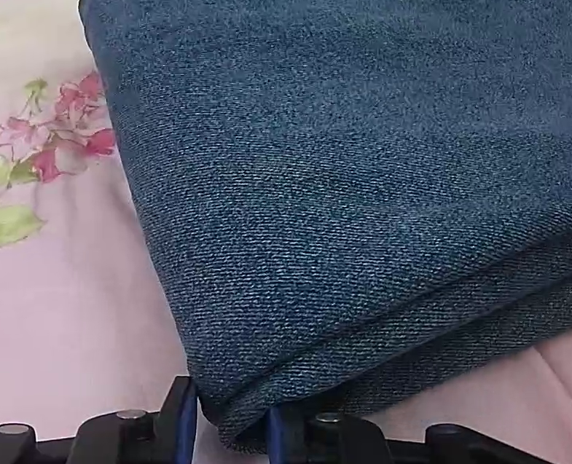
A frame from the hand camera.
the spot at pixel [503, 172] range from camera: 16.1 cm
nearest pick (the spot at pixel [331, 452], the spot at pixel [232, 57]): the spot at pixel [331, 452]
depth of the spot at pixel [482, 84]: 19.1 cm
